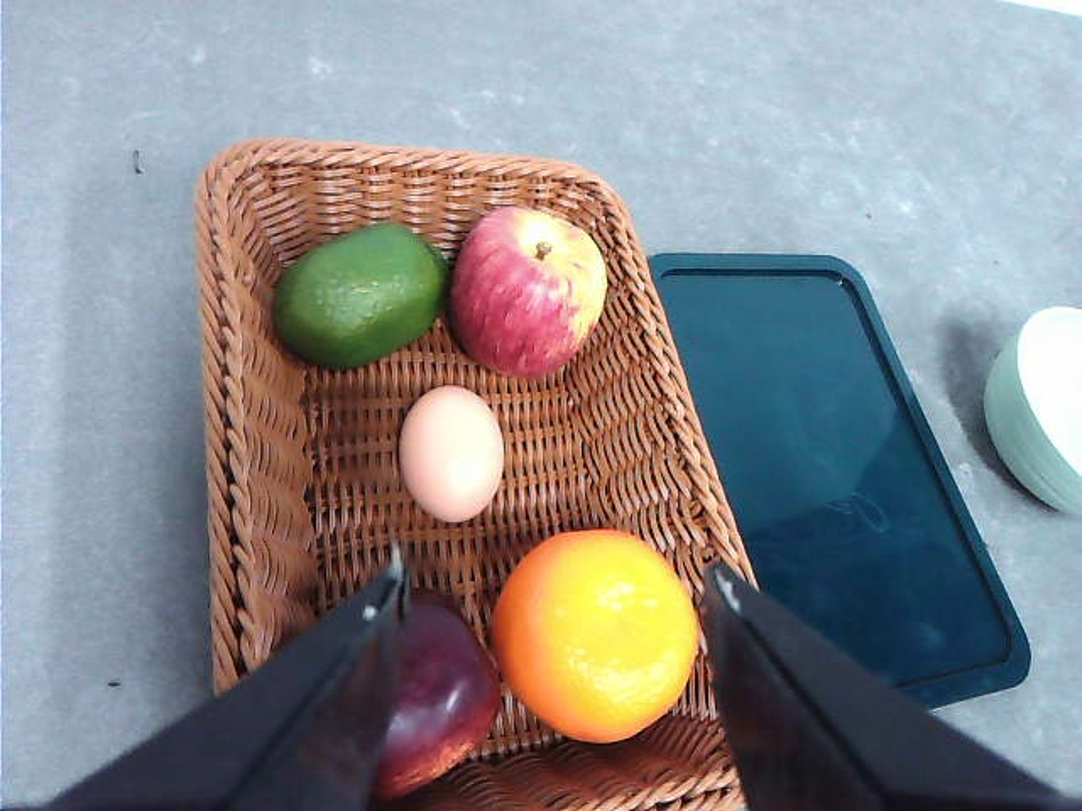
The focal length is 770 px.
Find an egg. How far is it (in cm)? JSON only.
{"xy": [452, 455], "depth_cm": 31.3}
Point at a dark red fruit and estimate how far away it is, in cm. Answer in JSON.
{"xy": [435, 695], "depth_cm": 24.8}
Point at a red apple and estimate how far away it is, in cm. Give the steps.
Pixel: (528, 289)
Edge pixels: (488, 366), (562, 218)
Span in pixels = sqrt((562 - 488)^2 + (366 - 218)^2) = 165 px
Real span: about 7.7 cm
Depth = focal length * real span / span in pixels = 770 * 7.7 / 165 = 35.9 cm
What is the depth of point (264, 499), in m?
0.279
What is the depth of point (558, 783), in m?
0.275
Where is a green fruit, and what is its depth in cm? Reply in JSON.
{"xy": [362, 294], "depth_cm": 31.9}
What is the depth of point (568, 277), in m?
0.335
